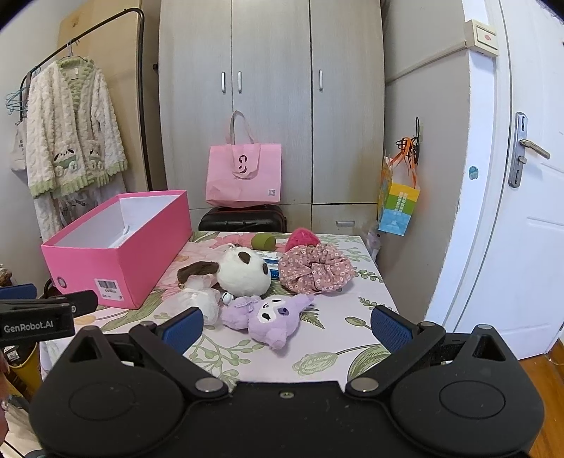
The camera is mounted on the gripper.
If I'm looking through this camera, how far away is the surface at [449, 288]? No need to be exact.
70 cm
If I'm looking through this camera, how far away is the surface at [203, 195]? No need to be exact.
119 cm
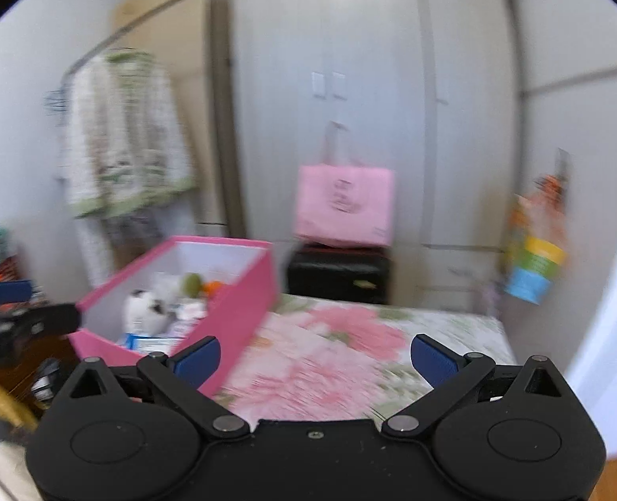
If I'm looking through this camera, how far away is the surface at [300, 93]? No need to be exact.
94 cm
If I'm looking through this camera, how far away is the surface at [216, 69]? No need to be exact.
108 cm
